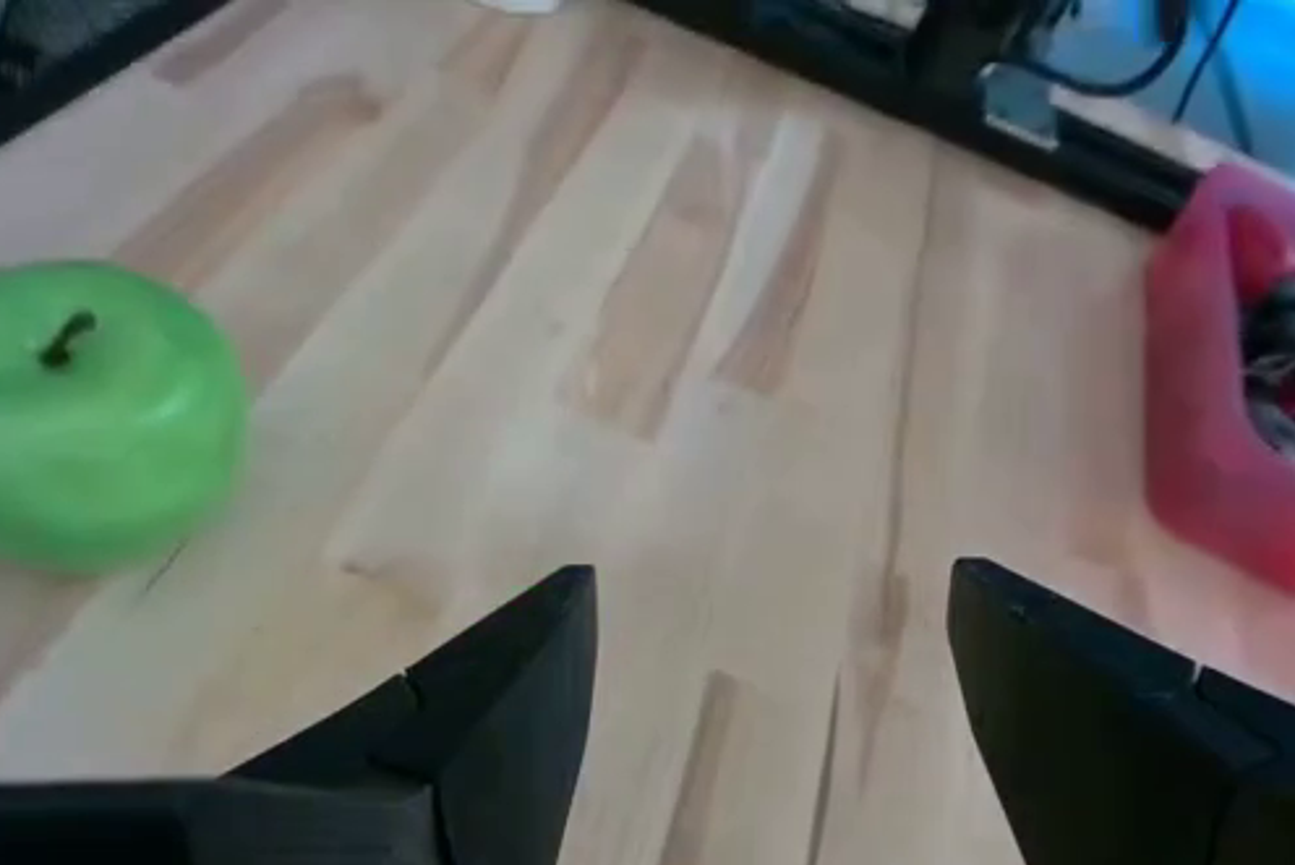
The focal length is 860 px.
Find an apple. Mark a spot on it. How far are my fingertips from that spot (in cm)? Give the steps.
Where the fingertips would meet: at (793, 611), depth ≈ 10.9 cm
Apple: at (63, 382), depth ≈ 20.2 cm
Forward = object depth - fingertip depth = 20.2 - 10.9 = 9.3 cm
Right of the fingertips ≈ -16.6 cm
Down from the fingertips ≈ -3.8 cm
Distance = √(forward² + right² + down²) = √(9.3² + (-16.6)² + (-3.8)²) = 19.4 cm
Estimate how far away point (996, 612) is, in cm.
9.1
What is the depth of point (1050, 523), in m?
0.373
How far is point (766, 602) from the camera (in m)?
0.306
